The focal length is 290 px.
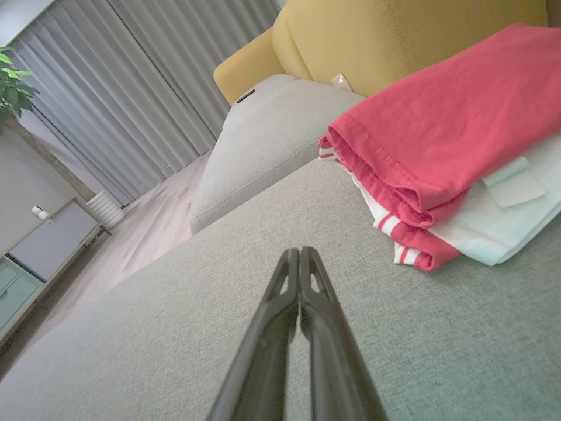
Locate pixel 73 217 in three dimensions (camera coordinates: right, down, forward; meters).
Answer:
(-1.952, 0.072, 2.796)

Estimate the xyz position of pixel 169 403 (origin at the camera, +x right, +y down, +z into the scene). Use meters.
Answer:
(-0.083, 0.144, 0.207)

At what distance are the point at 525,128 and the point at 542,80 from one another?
0.043 metres

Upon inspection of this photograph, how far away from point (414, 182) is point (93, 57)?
4243 millimetres

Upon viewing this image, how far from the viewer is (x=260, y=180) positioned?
67.3 cm

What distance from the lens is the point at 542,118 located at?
157 mm

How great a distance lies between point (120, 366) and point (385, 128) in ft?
1.058

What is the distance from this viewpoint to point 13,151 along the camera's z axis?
2.954 metres

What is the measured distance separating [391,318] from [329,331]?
0.390ft

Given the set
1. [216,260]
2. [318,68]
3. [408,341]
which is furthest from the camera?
[318,68]

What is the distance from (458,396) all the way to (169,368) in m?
0.213

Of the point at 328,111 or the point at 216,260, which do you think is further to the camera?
the point at 328,111

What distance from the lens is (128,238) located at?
2.527 metres

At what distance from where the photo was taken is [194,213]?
733 millimetres

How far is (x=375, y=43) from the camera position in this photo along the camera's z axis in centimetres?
58.0

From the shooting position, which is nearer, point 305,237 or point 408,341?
point 408,341

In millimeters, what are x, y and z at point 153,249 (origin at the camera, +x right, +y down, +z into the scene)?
(-804, 253, 1859)

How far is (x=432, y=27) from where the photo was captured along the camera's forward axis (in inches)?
20.07

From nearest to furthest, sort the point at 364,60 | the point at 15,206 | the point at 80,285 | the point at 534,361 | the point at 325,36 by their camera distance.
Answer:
1. the point at 534,361
2. the point at 364,60
3. the point at 325,36
4. the point at 80,285
5. the point at 15,206

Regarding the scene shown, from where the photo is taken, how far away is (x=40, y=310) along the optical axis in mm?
2298

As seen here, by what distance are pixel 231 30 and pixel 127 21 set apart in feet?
3.649

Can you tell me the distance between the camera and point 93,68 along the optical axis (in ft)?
11.338

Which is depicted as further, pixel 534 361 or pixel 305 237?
pixel 305 237
